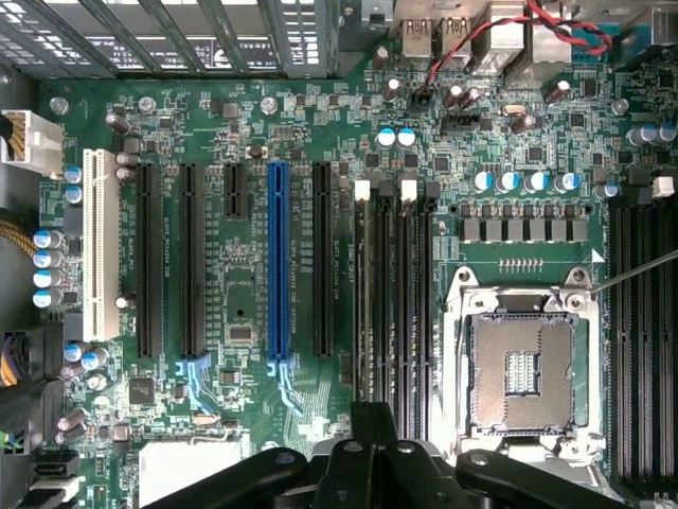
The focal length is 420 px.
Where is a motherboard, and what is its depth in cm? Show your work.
Location: (286, 251)
Endpoints: (41, 289), (608, 249)
Span in the image = √((608 − 41)² + (289 − 249)²) = 568 px
Actual span ≈ 27.3 cm
Distance from the camera = focal length × actual span / span in the image = 420 × 27.3 / 568 = 20.2 cm
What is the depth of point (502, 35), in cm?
17.4
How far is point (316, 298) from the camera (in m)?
0.197
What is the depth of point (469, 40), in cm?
18.4
